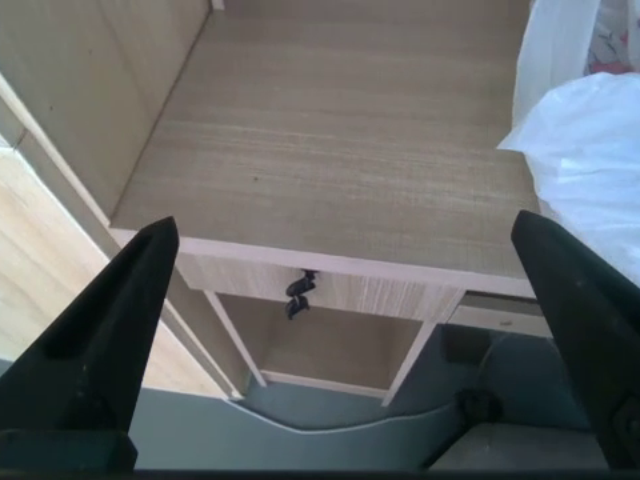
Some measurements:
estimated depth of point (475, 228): 34 cm
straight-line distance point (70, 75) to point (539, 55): 34 cm
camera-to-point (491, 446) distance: 84 cm
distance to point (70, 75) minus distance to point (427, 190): -8 cm
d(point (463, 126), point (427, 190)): 9 cm
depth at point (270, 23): 49 cm
